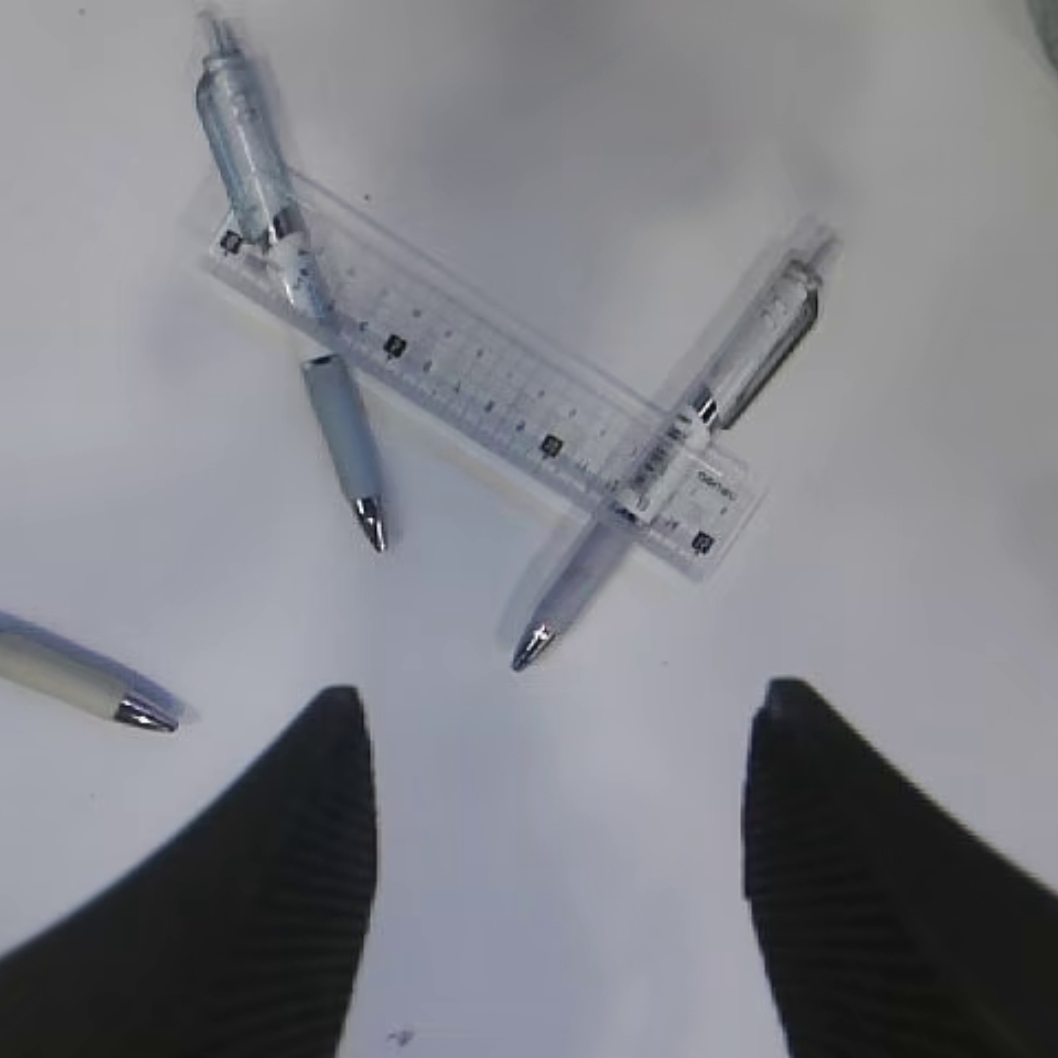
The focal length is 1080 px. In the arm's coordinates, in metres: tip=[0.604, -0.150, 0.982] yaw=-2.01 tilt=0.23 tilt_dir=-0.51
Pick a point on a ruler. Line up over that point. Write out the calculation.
Ruler: at (488, 378)
Where the gripper would land: (533, 453)
Error right in the picture ≈ -0.012 m
Error up in the picture ≈ 0.020 m
Picture right, in the arm's axes = (cos(yaw), sin(yaw)) = (cos(-2.01), sin(-2.01)) = (-0.425, -0.905)
Picture up, in the arm's axes = (-sin(yaw), cos(yaw)) = (0.905, -0.425)
Move = error right · picture right + error up · picture up = -0.012 · (-0.425, -0.905) + 0.020 · (0.905, -0.425) = (0.023, 0.002) m
New position = tip + move = (0.604, -0.150) + (0.023, 0.002) = (0.627, -0.148) m
Length of the move = √(0.023² + 0.002²) = 0.023 m
Lined up to begin with (within 0.02 m)? 0.023 ≥ 0.02, so no
